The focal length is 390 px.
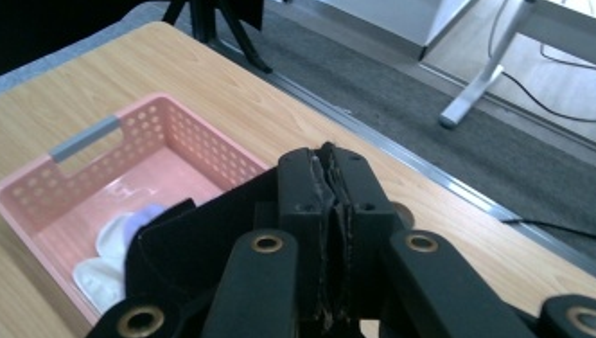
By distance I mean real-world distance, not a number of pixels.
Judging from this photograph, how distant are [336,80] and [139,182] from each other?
4.011 ft

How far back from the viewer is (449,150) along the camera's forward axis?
139.8cm

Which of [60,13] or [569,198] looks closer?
[60,13]

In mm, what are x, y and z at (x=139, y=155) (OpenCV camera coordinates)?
(-201, -17, 485)

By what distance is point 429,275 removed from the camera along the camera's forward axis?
0.207 feet

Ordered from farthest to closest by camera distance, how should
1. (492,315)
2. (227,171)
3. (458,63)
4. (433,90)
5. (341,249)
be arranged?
1. (458,63)
2. (433,90)
3. (227,171)
4. (341,249)
5. (492,315)

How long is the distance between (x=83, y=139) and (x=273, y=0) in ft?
5.643

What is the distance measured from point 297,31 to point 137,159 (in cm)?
144.5

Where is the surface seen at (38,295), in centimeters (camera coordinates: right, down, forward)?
(-26.2, 12.8, 38.6)

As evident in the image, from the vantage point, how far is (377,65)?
1665 mm

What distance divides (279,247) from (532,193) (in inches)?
57.47

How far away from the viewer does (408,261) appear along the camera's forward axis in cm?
6.7

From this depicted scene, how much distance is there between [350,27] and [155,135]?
151.3cm

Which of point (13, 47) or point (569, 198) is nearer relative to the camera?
point (13, 47)

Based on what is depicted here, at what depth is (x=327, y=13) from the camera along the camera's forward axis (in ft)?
6.033

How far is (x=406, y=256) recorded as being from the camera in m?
0.068

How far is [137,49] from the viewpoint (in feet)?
2.100

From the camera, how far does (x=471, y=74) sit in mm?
1682

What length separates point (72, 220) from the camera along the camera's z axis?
0.437 meters

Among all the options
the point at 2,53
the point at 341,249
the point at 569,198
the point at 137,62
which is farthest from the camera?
the point at 569,198

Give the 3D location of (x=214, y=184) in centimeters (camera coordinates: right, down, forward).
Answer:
(-10.4, 1.9, 48.4)

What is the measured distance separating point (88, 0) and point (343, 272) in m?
1.465

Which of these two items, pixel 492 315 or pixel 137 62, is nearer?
pixel 492 315
